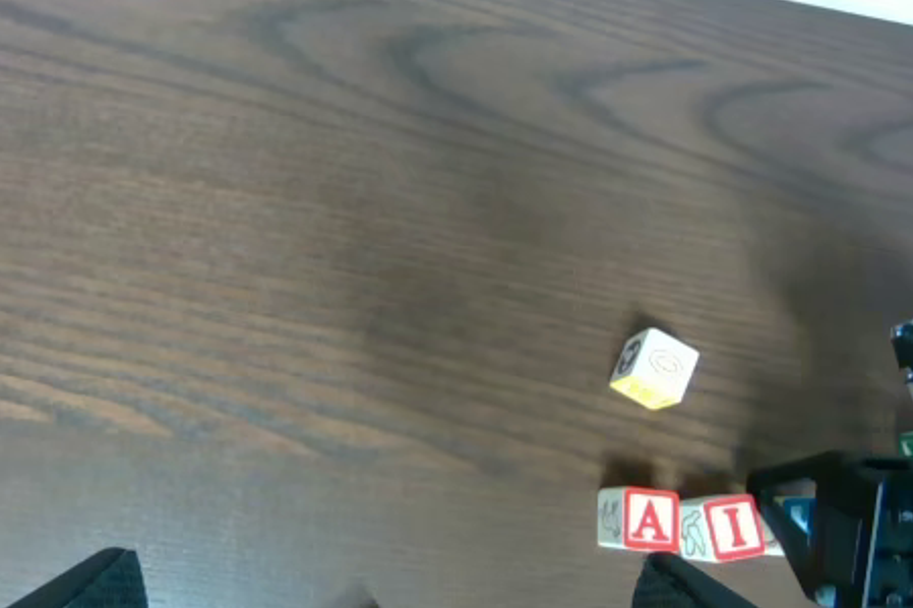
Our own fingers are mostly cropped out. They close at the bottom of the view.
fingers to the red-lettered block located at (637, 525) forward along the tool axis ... 7in
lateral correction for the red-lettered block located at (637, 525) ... right
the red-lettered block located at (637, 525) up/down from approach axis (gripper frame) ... down: 6in
